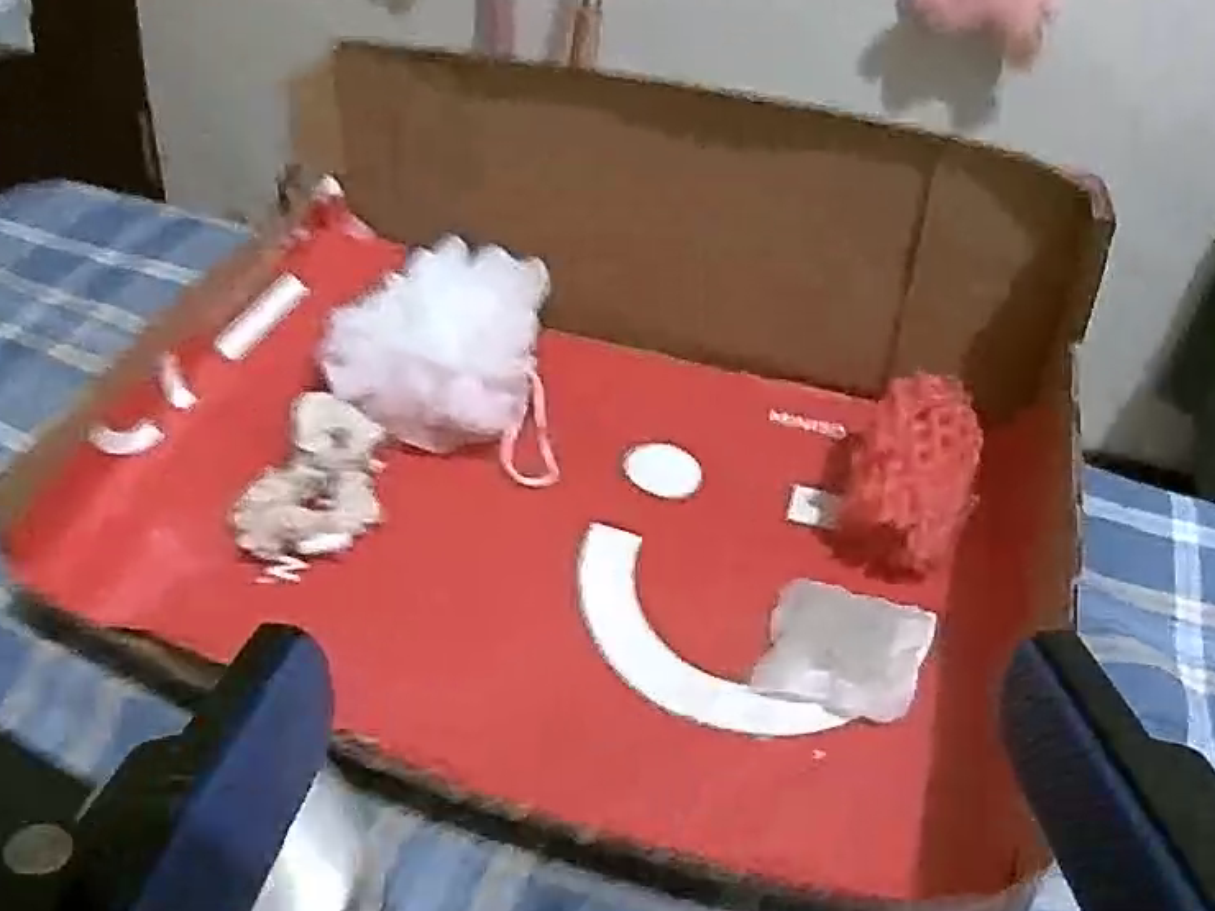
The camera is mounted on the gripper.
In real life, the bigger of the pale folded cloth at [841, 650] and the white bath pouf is the white bath pouf.
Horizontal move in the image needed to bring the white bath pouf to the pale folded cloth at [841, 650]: right.
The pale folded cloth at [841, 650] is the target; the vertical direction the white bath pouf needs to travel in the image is down.
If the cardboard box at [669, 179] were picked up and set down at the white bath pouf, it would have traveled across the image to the left.
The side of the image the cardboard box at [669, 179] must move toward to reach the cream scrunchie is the left.
